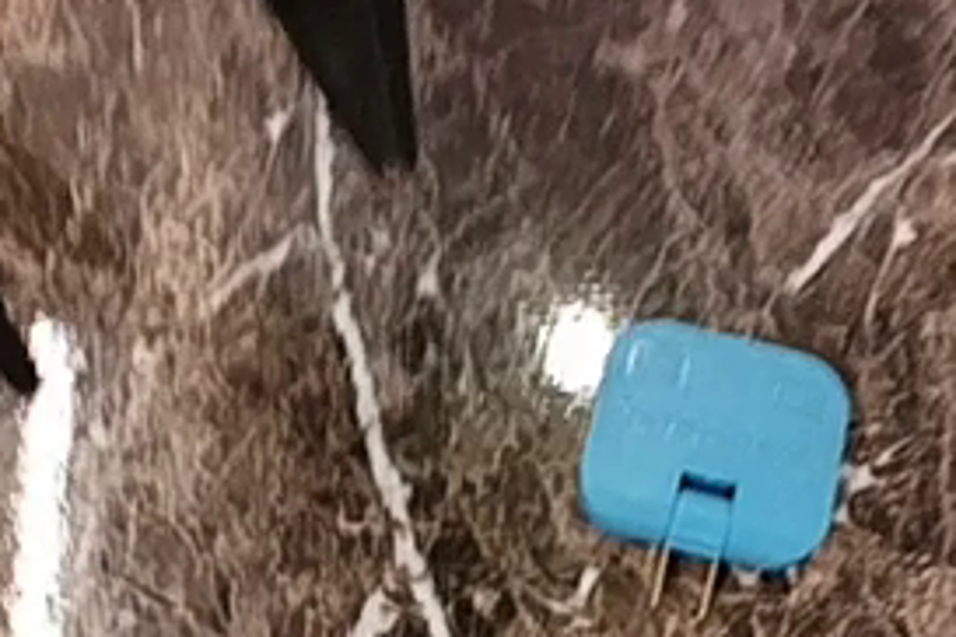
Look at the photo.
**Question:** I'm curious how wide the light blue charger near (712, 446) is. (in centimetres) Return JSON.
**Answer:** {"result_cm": 6.4}

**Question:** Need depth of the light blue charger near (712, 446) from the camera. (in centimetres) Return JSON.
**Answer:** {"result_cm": 30.1}

